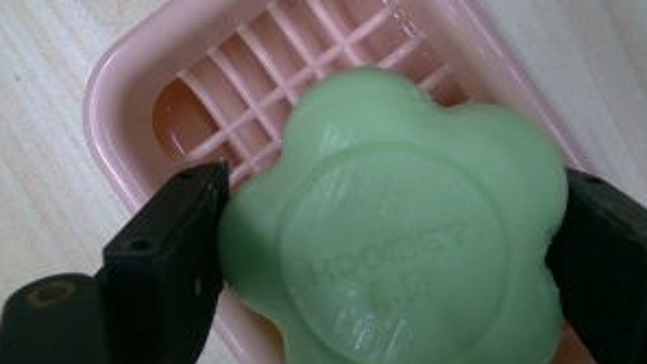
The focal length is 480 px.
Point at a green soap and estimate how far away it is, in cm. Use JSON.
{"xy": [388, 232], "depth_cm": 6.8}
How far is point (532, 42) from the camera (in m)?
0.13
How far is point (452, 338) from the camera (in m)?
0.07
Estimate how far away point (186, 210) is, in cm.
7.6
